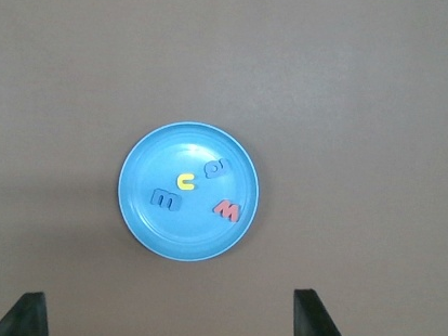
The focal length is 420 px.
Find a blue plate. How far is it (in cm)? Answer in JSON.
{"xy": [188, 188], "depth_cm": 60.7}
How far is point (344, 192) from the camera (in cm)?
60.9
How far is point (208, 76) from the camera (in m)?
0.608
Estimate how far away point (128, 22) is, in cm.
60.8
